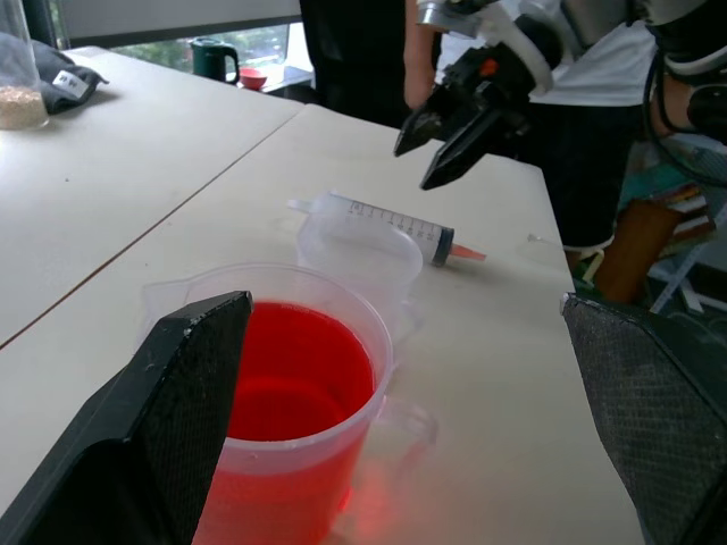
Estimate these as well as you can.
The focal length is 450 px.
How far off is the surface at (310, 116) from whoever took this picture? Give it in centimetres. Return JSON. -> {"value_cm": 67.8}
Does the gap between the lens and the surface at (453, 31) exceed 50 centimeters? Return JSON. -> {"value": false}
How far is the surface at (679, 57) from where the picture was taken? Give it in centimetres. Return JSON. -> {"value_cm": 31.0}
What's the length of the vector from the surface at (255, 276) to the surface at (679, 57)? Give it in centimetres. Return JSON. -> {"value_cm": 32.8}
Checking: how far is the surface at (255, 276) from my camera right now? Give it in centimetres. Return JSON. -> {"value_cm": 19.6}
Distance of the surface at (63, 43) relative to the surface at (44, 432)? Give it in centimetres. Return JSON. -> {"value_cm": 88.7}
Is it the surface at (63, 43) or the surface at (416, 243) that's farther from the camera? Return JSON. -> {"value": "surface at (63, 43)"}
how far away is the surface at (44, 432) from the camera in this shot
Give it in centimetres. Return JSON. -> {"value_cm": 22.8}
